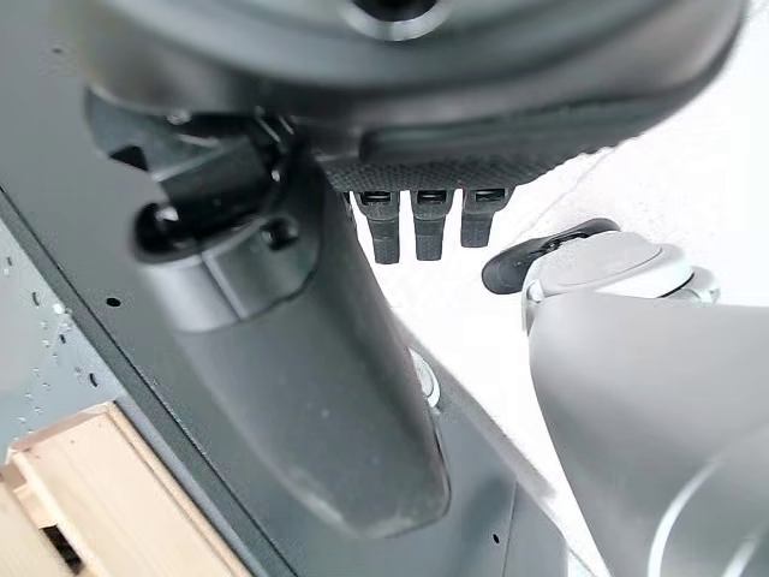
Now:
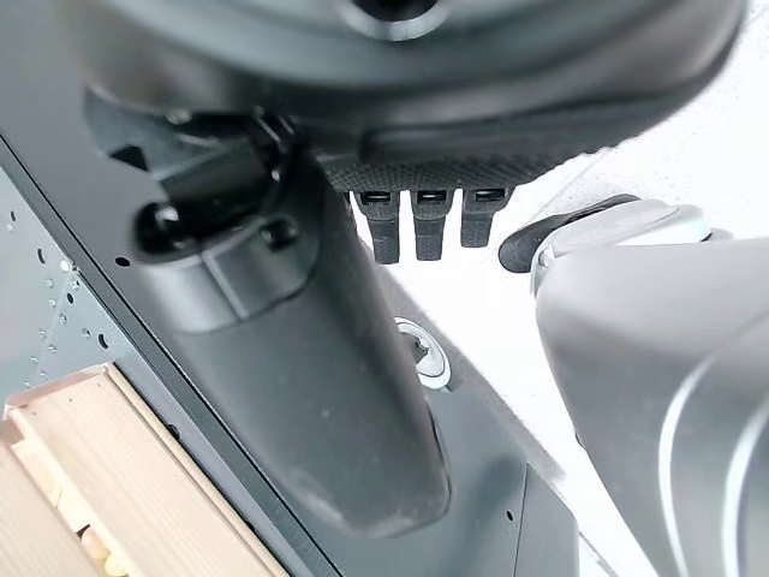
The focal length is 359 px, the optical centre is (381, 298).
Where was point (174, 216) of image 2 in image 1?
on the gripper
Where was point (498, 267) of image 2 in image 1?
[481, 291]
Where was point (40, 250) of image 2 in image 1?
[34, 293]
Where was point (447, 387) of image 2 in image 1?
[437, 407]
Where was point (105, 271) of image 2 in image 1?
[95, 312]
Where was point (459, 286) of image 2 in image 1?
[445, 310]
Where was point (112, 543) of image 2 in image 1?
out of view
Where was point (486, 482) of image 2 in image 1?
[477, 503]
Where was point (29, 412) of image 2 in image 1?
[32, 456]
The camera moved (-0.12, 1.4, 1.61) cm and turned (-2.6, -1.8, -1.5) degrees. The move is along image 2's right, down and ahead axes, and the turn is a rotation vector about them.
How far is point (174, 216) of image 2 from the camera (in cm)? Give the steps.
Match in image 1: it moves with the camera, so can't triangulate
Estimated depth: about 5.7 cm
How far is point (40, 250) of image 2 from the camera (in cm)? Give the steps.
Match in image 1: (34, 293)
Lens distortion: small
Without the rotation = (34, 293) rotated by (2.6, 1.8, 1.5) degrees = (55, 268)
Shift in y = 268 - 250 = 18 px
Pixels from centre = 268 - 298 = -30 px
Depth = (focal length * move down - pixels from centre * move ahead) / shift = (359 * 1.4 - (-30) * 1.61) / 18 = (502.6 - (-48.3)) / 18 = 550.9 / 18 = 30.6 cm
